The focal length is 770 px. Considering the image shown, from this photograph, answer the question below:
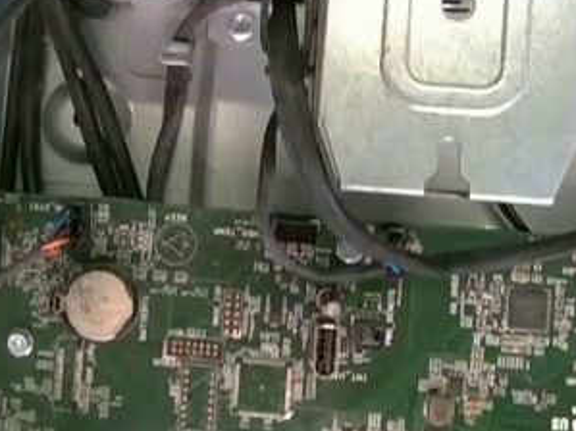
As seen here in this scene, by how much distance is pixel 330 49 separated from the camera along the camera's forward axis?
5.55 inches

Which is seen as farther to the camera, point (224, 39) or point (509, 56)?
point (224, 39)

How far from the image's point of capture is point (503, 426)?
229 mm

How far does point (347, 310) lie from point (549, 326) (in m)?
0.058

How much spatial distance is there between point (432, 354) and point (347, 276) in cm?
3.4

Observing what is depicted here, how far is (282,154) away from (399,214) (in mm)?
40

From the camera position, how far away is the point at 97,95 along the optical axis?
0.751 ft

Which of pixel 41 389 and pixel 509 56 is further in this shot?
pixel 41 389

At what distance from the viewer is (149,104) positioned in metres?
0.238

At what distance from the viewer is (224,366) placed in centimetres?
22.6

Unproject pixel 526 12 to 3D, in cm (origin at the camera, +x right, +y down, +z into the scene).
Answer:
(4.4, -3.7, 14.2)

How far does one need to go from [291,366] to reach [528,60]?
119mm

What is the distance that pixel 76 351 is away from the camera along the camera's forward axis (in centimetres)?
22.4

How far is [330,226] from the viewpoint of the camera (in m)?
0.167

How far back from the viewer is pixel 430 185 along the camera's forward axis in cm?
14.4

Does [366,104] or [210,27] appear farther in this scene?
[210,27]

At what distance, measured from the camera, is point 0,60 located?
0.229 meters

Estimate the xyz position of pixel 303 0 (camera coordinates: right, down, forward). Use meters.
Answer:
(0.003, -0.047, 0.163)

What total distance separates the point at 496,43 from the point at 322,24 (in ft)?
0.105

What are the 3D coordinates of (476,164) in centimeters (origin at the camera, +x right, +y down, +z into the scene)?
(3.4, -1.0, 14.3)
